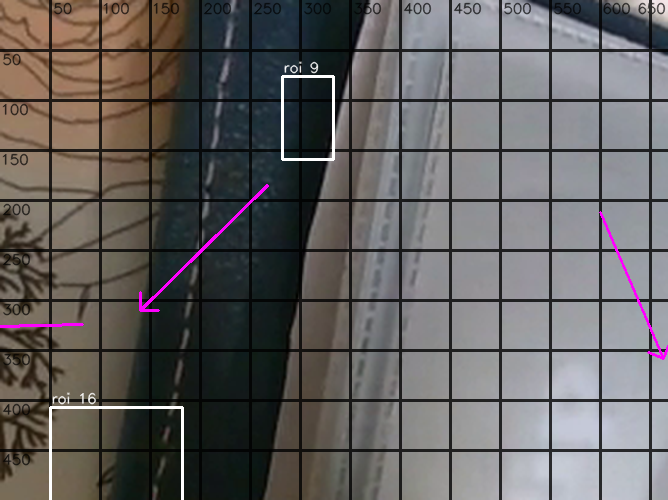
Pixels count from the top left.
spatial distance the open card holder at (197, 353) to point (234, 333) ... 4 mm
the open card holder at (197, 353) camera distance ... 88 mm
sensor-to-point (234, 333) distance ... 89 mm
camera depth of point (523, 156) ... 96 mm
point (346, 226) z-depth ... 91 mm
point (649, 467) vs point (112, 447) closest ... point (112, 447)
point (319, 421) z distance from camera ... 90 mm
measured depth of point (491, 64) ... 93 mm
